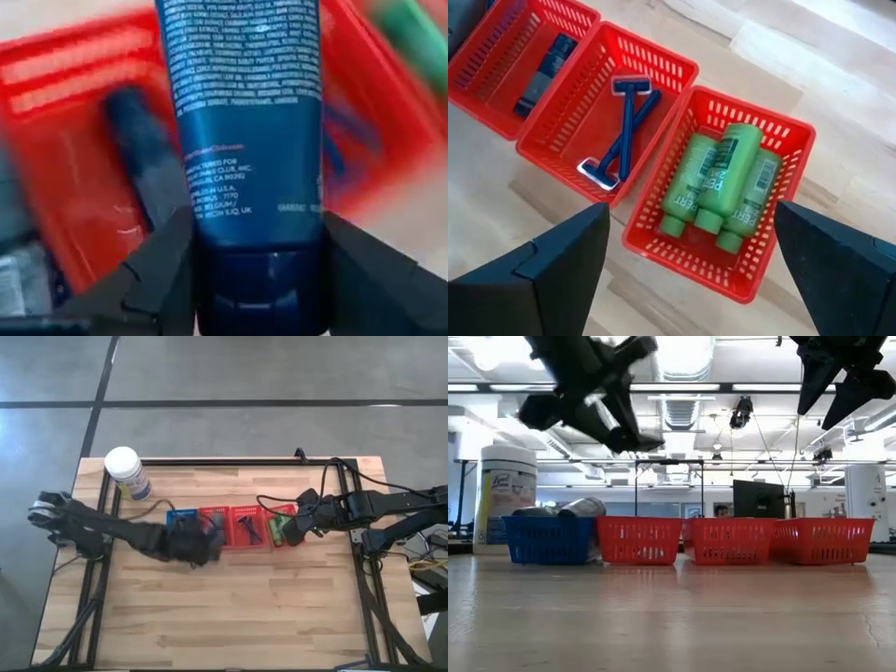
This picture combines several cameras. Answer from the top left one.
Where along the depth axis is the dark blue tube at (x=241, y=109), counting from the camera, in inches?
Roughly 3.4 inches from the viewpoint.
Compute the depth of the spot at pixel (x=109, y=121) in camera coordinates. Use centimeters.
Roughly 26.0 centimeters.
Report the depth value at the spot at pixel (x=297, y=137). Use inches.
Roughly 3.4 inches from the viewpoint.
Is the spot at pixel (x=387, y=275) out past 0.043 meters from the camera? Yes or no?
yes
